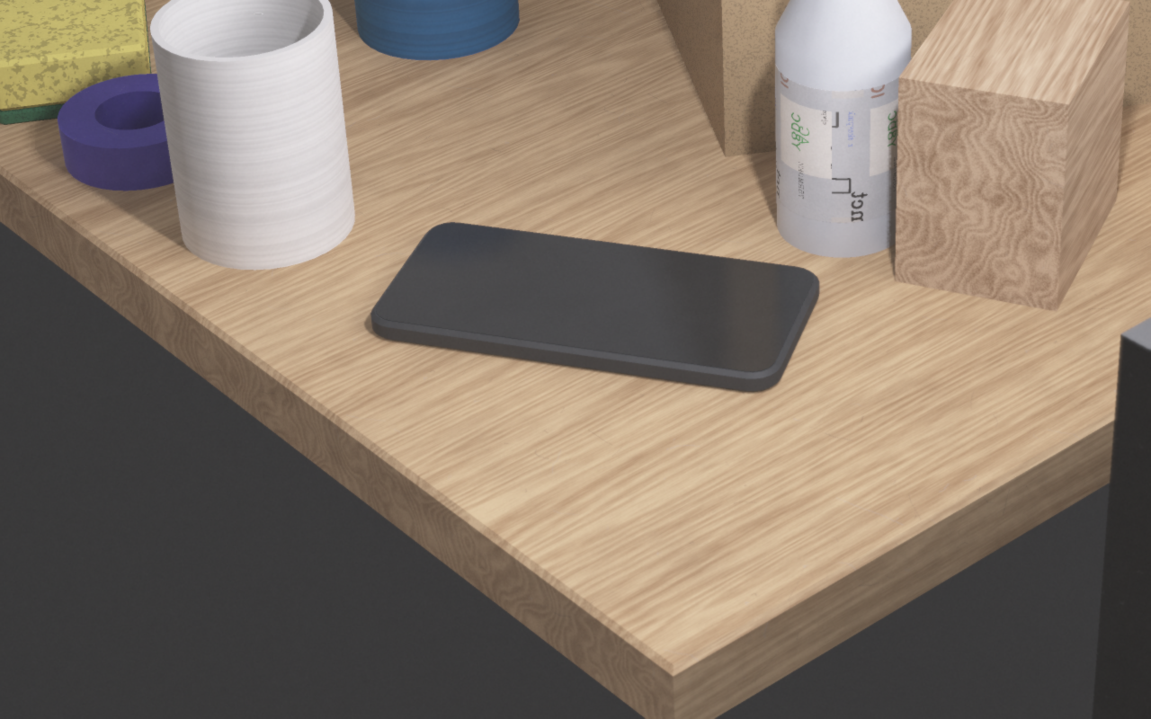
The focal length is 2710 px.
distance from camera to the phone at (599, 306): 959 mm.
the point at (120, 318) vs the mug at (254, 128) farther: The point at (120, 318).
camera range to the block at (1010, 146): 928 mm.
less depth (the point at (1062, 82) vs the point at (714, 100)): The point at (1062, 82).
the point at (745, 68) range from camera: 1038 mm.
